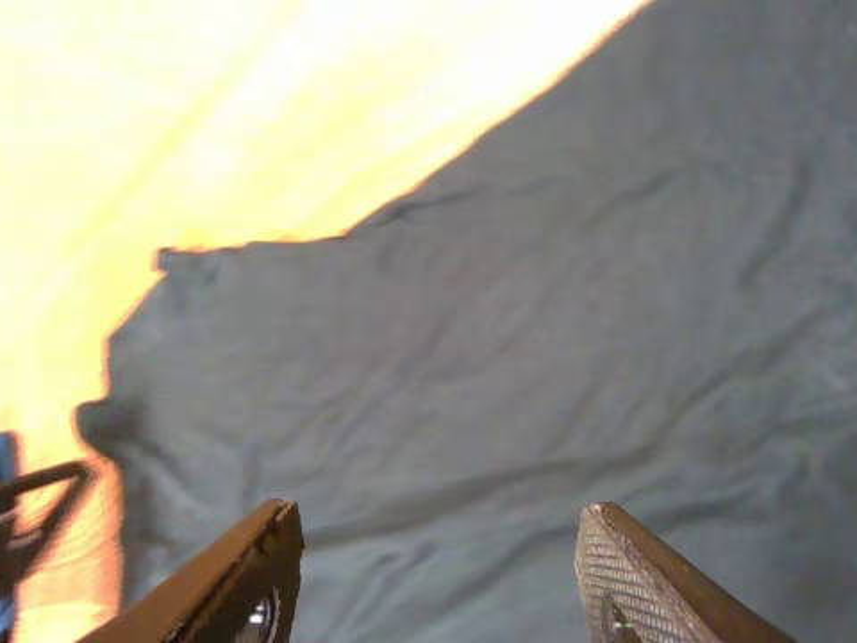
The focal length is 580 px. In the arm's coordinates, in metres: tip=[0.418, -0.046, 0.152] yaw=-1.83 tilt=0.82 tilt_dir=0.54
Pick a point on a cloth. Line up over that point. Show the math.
Cloth: at (666, 318)
Where the gripper would land: (692, 448)
Error right in the picture ≈ -0.008 m
Error up in the picture ≈ 0.051 m
Picture right, in the arm's axes = (cos(yaw), sin(yaw)) = (cos(-1.83), sin(-1.83)) = (-0.256, -0.967)
Picture up, in the arm's axes = (-sin(yaw), cos(yaw)) = (0.967, -0.256)
Move = error right × picture right + error up × picture up = -0.008 × (-0.256, -0.967) + 0.051 × (0.967, -0.256) = (0.051, -0.005) m
Goal = tip + move = (0.418, -0.046) + (0.051, -0.005) = (0.469, -0.051) m
Length of the move = √(0.051² + (-0.005)²) = 0.051 m
Lined up already (within 0.02 m)? 0.051 ≥ 0.02, so no
